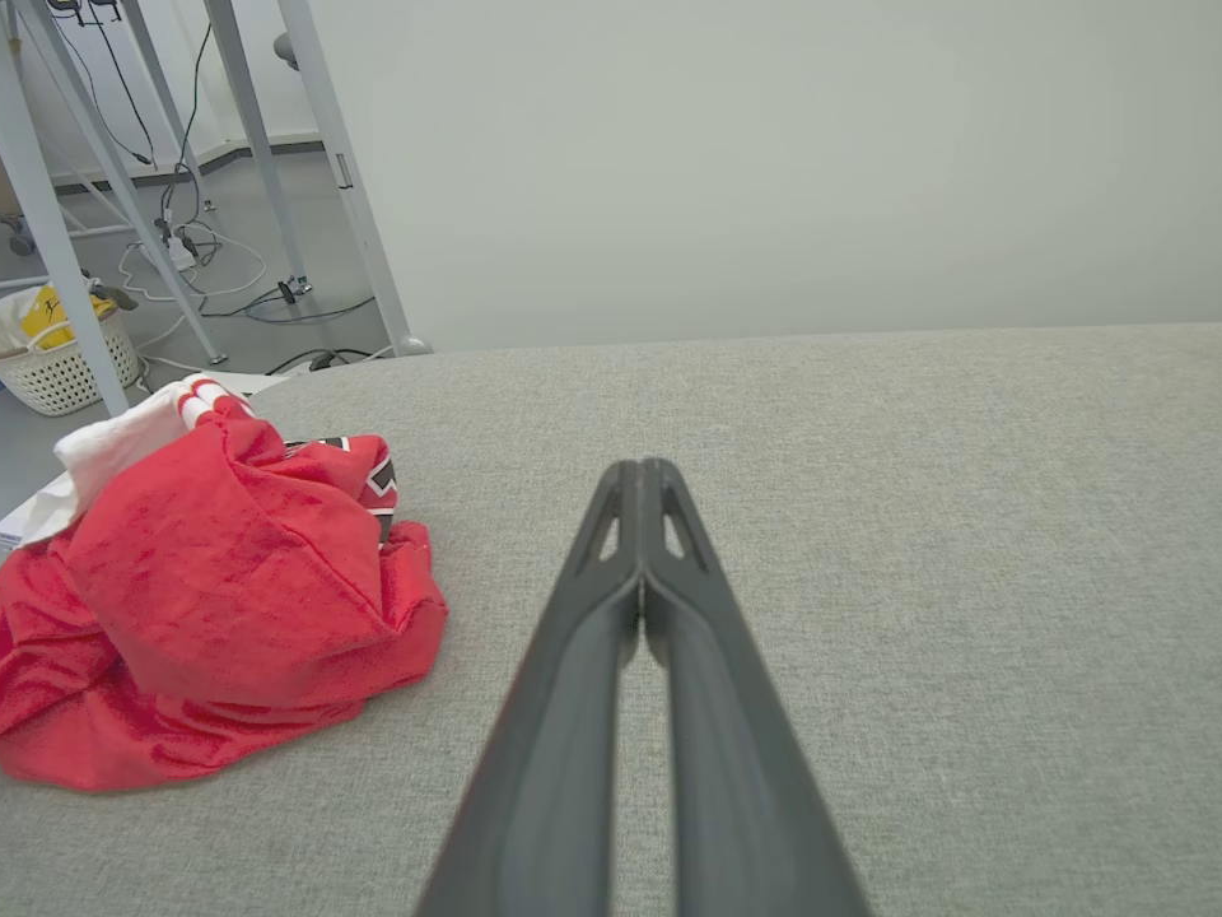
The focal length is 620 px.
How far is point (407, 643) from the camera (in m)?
0.227
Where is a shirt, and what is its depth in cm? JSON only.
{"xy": [185, 600], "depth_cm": 18.6}
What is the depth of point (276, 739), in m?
0.223
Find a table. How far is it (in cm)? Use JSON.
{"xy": [948, 572], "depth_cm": 26.2}
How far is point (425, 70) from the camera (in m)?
0.567
